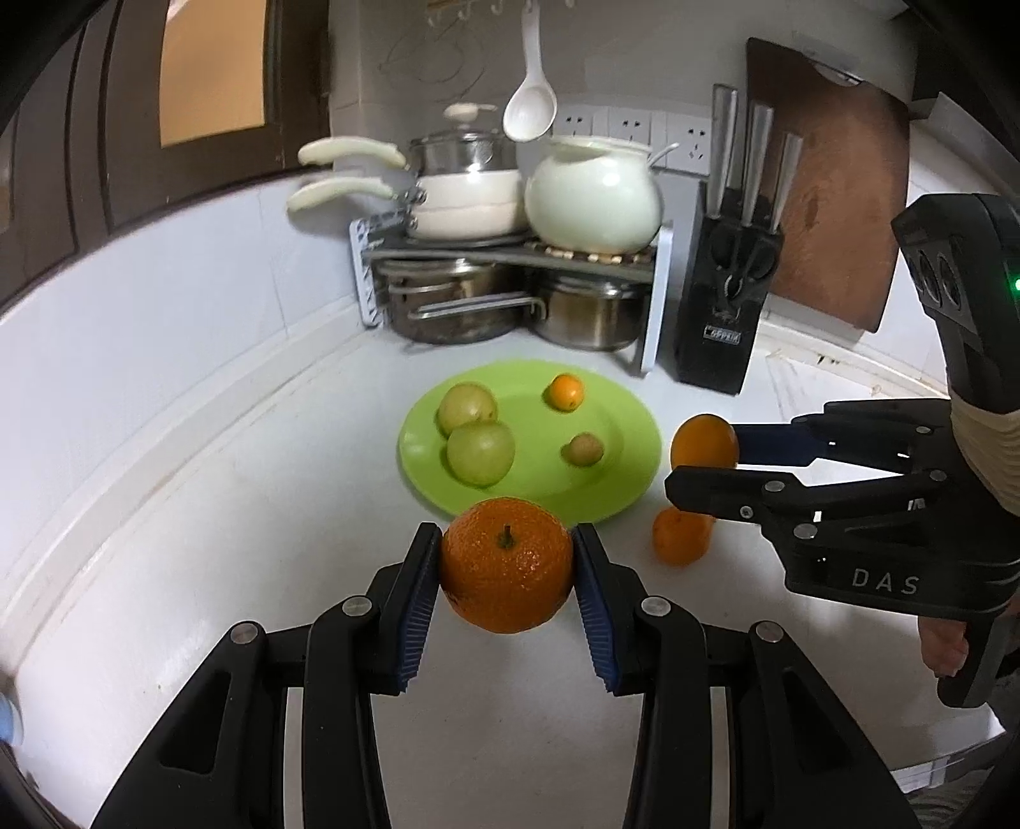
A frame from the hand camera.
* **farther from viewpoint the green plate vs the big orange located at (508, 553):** The green plate
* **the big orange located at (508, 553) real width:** 1.4 inches
